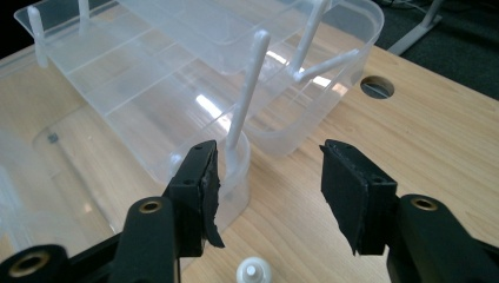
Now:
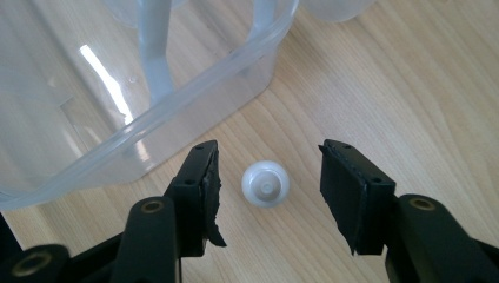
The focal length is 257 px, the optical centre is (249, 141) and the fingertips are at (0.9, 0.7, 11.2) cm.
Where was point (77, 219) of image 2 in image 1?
out of view
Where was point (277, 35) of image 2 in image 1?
[242, 171]
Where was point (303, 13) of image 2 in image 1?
[263, 152]
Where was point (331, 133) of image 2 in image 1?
[300, 231]
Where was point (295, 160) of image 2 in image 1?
[278, 258]
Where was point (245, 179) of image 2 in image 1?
[237, 273]
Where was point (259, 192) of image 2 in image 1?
[246, 275]
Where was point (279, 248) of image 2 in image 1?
out of view
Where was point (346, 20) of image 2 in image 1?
[292, 152]
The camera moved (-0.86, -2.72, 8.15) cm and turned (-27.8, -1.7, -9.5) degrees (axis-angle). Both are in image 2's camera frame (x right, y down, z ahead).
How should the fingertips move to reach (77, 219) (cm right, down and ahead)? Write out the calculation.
Match in image 1: out of view, so can't triangulate
Depth ≈ 21.1 cm
Right of the camera ≈ -14.3 cm
Down from the camera ≈ 6.5 cm
Offset = (right, down, depth) − fingertips = (-14.3, 6.5, 21.1) − (0.9, 0.7, 11.2) = (-15.2, 5.8, 9.9) cm
Would the fingertips close on that exact spot? no
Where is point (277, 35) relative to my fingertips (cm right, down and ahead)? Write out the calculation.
Match in image 1: (242, 171)
Lens distortion: small
Without the rotation = (242, 171) rotated by (27.8, 1.7, 9.5) degrees = (255, 41)
Parallax in x = 255 − 277 = -22 px
Pixels from centre = 255 − 249 = 6 px
Depth = (focal length × move right − pixels from centre × move ahead) ÷ parallax = (257 × (-0.86) − 6 × 8.15) ÷ (-22) = (-221.02 − 48.9) ÷ (-22) = -269.92 ÷ (-22) = 12.3 cm
Right of the camera = (x − centre x) × depth ÷ focal length = (277 − 249) × 12.3 ÷ 257 = 1.3 cm
Down from the camera = (y − centre y) × depth ÷ focal length = (35 − 141) × 12.3 ÷ 257 = -5.1 cm
Offset = (right, down, depth) − fingertips = (1.3, -5.1, 12.3) − (0.9, 0.7, 11.2) = (0.4, -5.8, 1.1) cm
Would the fingertips close on that exact spot? no
